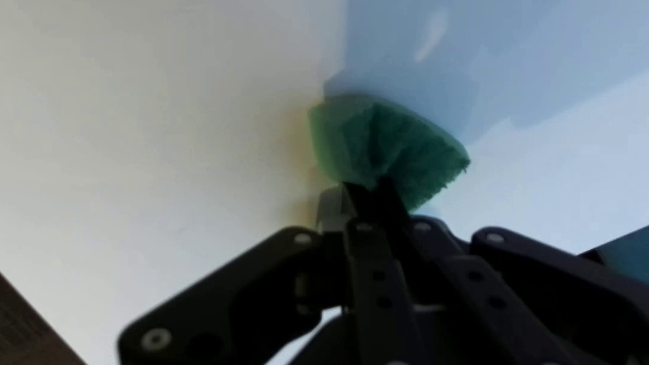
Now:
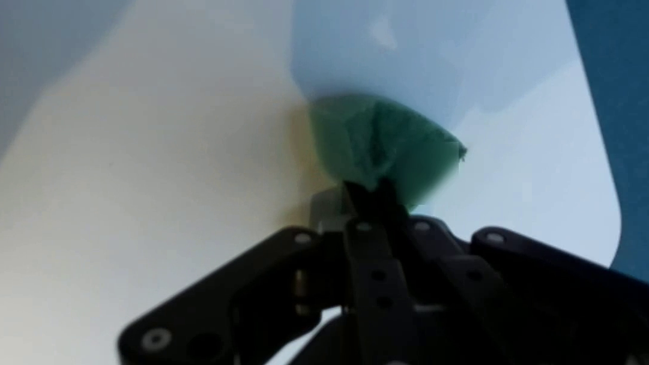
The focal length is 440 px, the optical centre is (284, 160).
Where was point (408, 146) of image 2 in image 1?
moved
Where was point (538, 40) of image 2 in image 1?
out of view
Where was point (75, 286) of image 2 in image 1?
out of view
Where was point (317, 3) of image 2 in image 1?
out of view
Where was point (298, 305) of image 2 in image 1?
on the gripper
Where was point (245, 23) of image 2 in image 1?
out of view
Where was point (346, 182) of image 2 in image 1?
on the gripper
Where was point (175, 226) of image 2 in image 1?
out of view
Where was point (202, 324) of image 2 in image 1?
on the gripper
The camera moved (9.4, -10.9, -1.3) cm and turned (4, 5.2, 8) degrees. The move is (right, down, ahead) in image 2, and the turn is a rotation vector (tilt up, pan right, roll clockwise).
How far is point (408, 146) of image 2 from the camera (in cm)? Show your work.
In image 1: it moved, so can't triangulate
Depth by eye ≈ 15.8 cm
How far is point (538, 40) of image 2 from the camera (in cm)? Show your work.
In image 1: out of view, so can't triangulate
Depth by eye ≈ 18.1 cm
